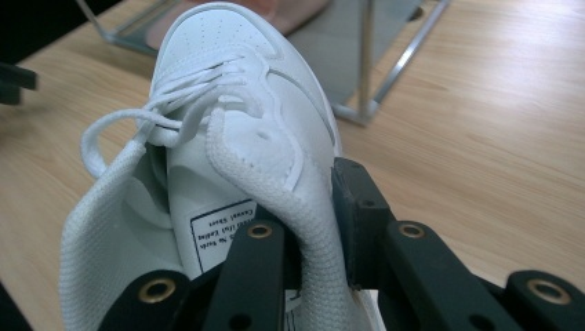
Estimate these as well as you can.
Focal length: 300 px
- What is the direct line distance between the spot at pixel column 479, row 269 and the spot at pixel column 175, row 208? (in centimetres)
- 20.4 cm
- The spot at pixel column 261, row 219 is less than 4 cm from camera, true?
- no
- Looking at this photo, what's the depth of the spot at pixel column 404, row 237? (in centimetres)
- 6.9 cm
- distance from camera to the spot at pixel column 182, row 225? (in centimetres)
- 11.3 cm
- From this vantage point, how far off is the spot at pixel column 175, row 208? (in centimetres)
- 11.5 cm
